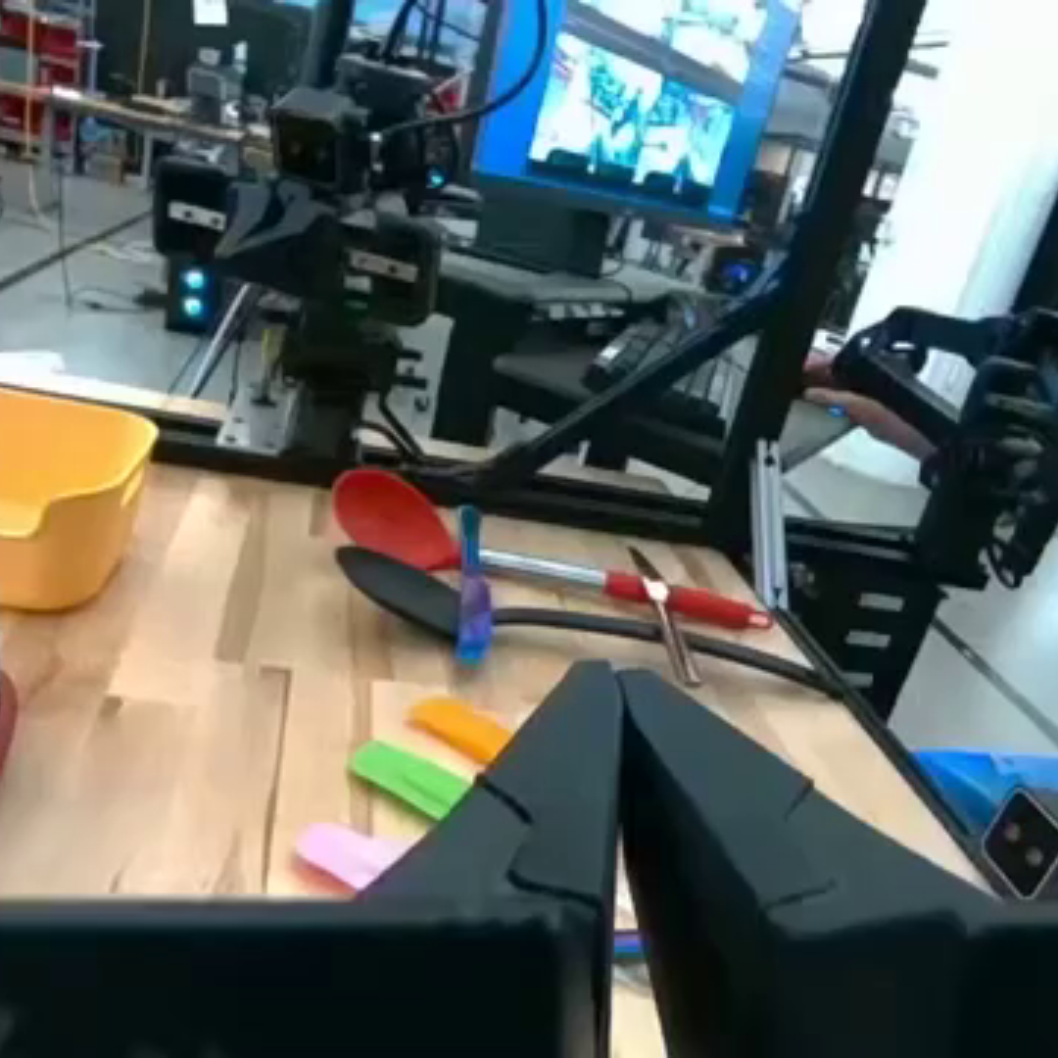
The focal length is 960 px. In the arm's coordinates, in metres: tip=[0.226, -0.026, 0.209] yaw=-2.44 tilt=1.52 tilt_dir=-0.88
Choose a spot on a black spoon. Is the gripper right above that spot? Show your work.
Black spoon: pixel (418, 598)
Where the gripper would land: below the picture
Gap right in the picture ≈ -0.028 m
Gap up in the picture ≈ 0.345 m
Picture right, in the arm's axes = (cos(yaw), sin(yaw)) = (cos(-2.44), sin(-2.44)) = (-0.764, -0.645)
Picture up, in the arm's axes = (-sin(yaw), cos(yaw)) = (0.645, -0.764)
Move = gap right × picture right + gap up × picture up = -0.028 × (-0.764, -0.645) + 0.345 × (0.645, -0.764) = (0.244, -0.246) m
Goal = tip + move = (0.226, -0.026) + (0.244, -0.246) = (0.470, -0.272) m
Distance to move = √(0.244² + (-0.246)²) = 0.346 m
Lined up (within 0.02 m)? 0.346 ≥ 0.02, so no
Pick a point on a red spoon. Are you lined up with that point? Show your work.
Red spoon: pixel (392, 524)
Where the gripper would land: below the picture
Gap right in the picture ≈ -0.052 m
Gap up in the picture ≈ 0.409 m
Picture right, in the arm's axes = (cos(yaw), sin(yaw)) = (cos(-2.44), sin(-2.44)) = (-0.764, -0.645)
Picture up, in the arm's axes = (-sin(yaw), cos(yaw)) = (0.645, -0.764)
Move = gap right × picture right + gap up × picture up = -0.052 × (-0.764, -0.645) + 0.409 × (0.645, -0.764) = (0.304, -0.279) m
Goal = tip + move = (0.226, -0.026) + (0.304, -0.279) = (0.530, -0.305) m
Distance to move = √(0.304² + (-0.279)²) = 0.413 m
Lined up (within 0.02 m)? 0.413 ≥ 0.02, so no
